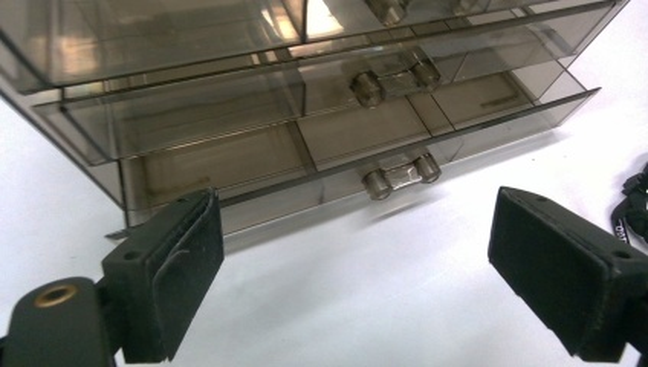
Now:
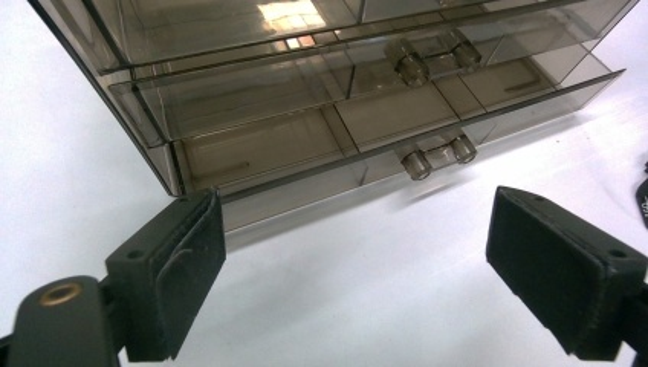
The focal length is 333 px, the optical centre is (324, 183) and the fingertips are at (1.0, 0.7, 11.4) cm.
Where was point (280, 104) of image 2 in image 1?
[232, 121]
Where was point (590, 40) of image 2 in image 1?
[566, 57]
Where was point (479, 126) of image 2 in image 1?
[445, 144]
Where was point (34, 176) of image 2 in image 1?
out of view
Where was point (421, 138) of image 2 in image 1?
[383, 156]
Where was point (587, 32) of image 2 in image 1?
[563, 49]
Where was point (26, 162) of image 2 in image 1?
out of view
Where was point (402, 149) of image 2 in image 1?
[364, 167]
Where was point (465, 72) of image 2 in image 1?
[425, 90]
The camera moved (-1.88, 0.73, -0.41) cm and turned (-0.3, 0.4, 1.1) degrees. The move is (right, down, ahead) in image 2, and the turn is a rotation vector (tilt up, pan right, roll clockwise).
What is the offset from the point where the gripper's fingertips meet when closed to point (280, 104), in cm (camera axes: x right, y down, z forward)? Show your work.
Match in image 1: (232, 121)
Lens distortion: small
Without the rotation = (232, 121) rotated by (0.3, -0.4, -1.1) degrees = (228, 121)
Shift in x = 228 - 280 = -52 px
Pixels from centre = 228 - 324 = -96 px
Depth = (focal length * move right - pixels from centre * move ahead) / shift = (333 * (-1.88) - (-96) * (-0.41)) / (-52) = (-626.04 - 39.36) / (-52) = -665.4 / (-52) = 12.8 cm
Right of the camera = (x - centre x) * depth / focal length = (280 - 324) * 12.8 / 333 = -1.7 cm
Down from the camera = (y - centre y) * depth / focal length = (104 - 183) * 12.8 / 333 = -3.0 cm
Offset = (right, down, depth) - fingertips = (-1.7, -3.0, 12.8) - (1.0, 0.7, 11.4) = (-2.7, -3.7, 1.4) cm
Between the fingers? no
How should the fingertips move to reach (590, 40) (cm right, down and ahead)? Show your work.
Match in image 1: (566, 57)
Lens distortion: small
Without the rotation = (566, 57) rotated by (0.3, -0.4, -1.1) degrees = (560, 51)
Shift in x = 560 - 590 = -30 px
Pixels from centre = 560 - 324 = 236 px
Depth = (focal length * move right - pixels from centre * move ahead) / shift = (333 * (-1.88) - 236 * (-0.41)) / (-30) = (-626.04 - (-96.76)) / (-30) = -529.28 / (-30) = 17.6 cm
Right of the camera: about 14.2 cm
Down from the camera: about -7.7 cm
Offset = (right, down, depth) - fingertips = (14.2, -7.7, 17.6) - (1.0, 0.7, 11.4) = (13.2, -8.4, 6.2) cm
Between the fingers? no
